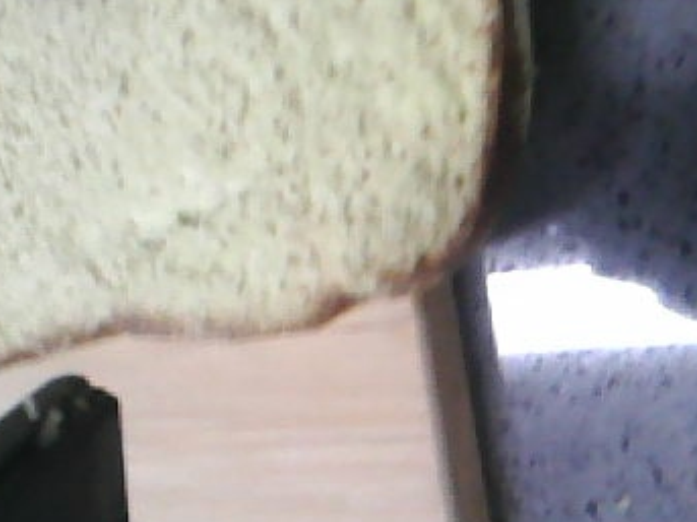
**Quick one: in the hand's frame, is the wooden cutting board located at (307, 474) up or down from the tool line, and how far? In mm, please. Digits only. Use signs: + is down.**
68

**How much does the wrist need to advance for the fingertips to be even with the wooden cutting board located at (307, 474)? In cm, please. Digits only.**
8.2

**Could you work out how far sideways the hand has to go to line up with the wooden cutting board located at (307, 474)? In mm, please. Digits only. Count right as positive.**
-28

